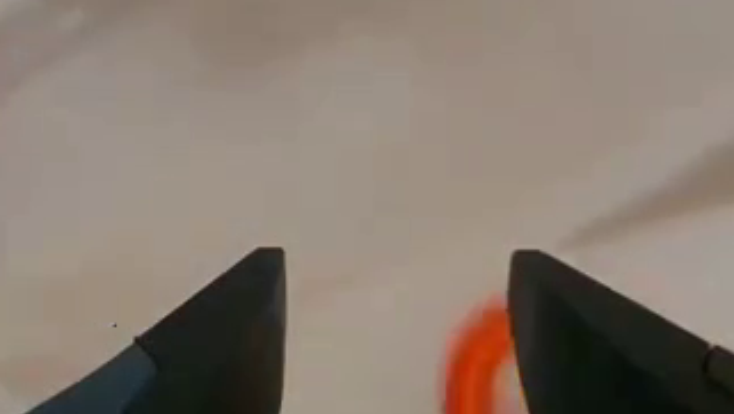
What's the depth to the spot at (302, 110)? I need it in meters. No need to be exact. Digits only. 0.16
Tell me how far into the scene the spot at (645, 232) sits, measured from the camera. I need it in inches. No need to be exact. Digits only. 7
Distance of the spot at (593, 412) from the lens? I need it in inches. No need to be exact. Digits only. 3
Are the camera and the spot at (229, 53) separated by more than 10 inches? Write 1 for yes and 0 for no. 0
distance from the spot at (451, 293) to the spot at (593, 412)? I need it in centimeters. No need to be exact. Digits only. 11
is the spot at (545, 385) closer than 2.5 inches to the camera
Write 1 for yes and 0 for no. 0
